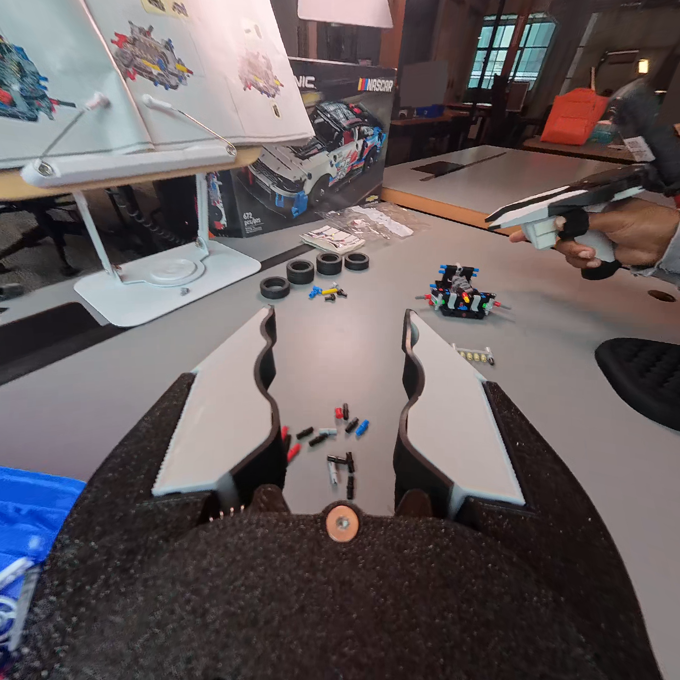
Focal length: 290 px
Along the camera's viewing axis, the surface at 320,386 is 11.6 inches out.
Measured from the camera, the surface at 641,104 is 11.4 inches away.
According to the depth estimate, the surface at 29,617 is 6.0 inches from the camera.
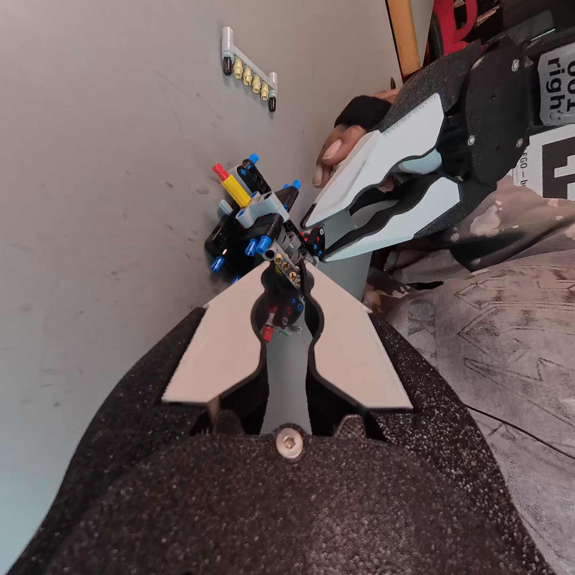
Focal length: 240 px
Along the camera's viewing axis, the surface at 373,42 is 13.7 inches out.
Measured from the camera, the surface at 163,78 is 4.8 inches away.
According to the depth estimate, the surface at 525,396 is 7.2 inches from the camera.
